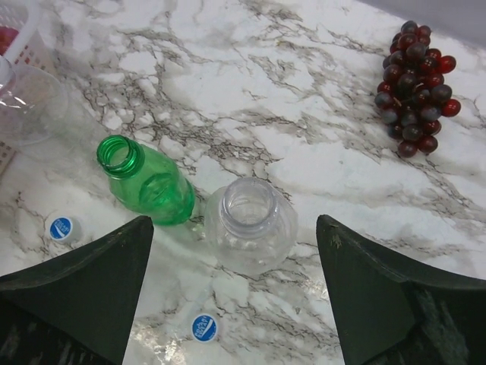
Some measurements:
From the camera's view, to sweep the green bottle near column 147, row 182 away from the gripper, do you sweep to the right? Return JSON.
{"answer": "no"}

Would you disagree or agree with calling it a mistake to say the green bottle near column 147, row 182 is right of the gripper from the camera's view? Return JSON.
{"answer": "agree"}

